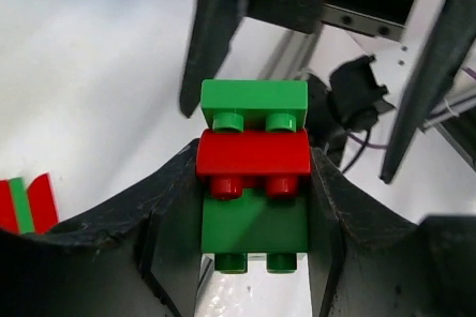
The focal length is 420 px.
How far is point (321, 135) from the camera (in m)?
0.609
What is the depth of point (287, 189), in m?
0.116
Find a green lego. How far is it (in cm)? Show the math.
Pixel: (236, 105)
Edge pixels: (202, 105), (307, 106)
Apparent span = √((307 − 202)² + (106 − 105)²) = 105 px
Physical span ≈ 3.1 cm
Distance = focal length × physical span ÷ apparent span = 420 × 3.1 ÷ 105 = 12.4 cm
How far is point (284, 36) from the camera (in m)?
0.726
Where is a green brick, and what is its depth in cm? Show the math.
Pixel: (253, 223)
Edge pixels: (254, 189), (254, 253)
Apparent span = 253 − 189 = 64 px
Physical span ≈ 1.8 cm
Distance = focal length × physical span ÷ apparent span = 420 × 1.8 ÷ 64 = 11.8 cm
